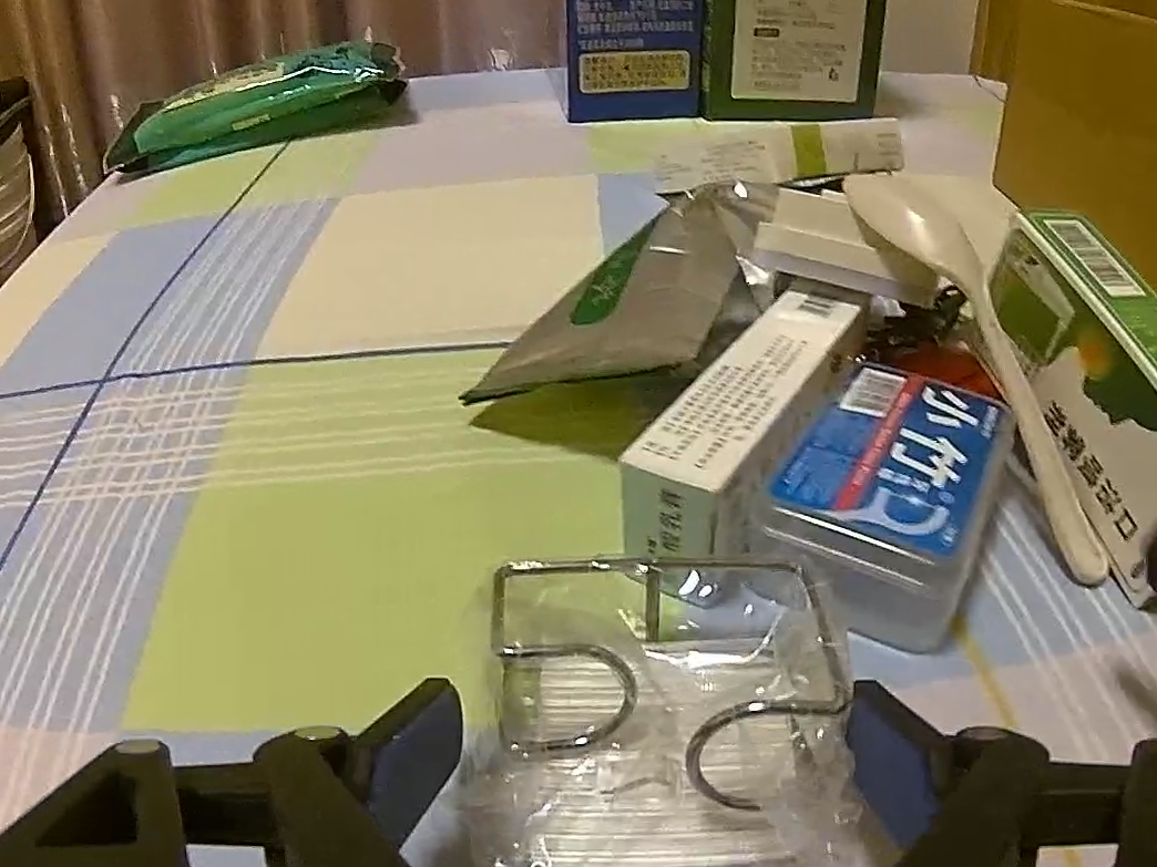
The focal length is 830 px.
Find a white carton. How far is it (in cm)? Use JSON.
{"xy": [734, 430], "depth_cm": 20.3}
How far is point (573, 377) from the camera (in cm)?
24.4
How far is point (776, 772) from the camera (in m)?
0.168
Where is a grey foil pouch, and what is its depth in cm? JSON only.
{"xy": [628, 319], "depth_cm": 25.2}
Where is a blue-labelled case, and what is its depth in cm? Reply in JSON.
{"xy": [889, 480], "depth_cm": 20.0}
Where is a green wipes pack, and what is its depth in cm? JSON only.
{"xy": [263, 103], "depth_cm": 48.3}
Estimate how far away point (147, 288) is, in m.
0.348
